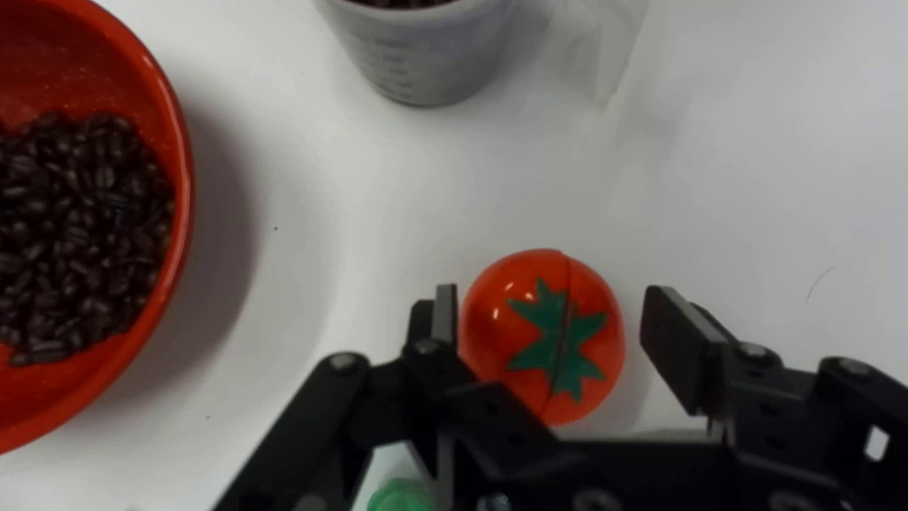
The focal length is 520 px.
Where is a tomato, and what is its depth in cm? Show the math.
Position in the image: (543, 333)
Edges: (475, 280), (617, 381)
Apparent size = sqrt((617 - 475)^2 + (381 - 280)^2) = 174 px
Physical size: about 5.8 cm
Depth = focal length * physical size / apparent size = 520 * 5.8 / 174 = 17.3 cm
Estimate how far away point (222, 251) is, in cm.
22.1
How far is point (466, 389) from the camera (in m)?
0.100
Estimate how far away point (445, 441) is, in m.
0.104
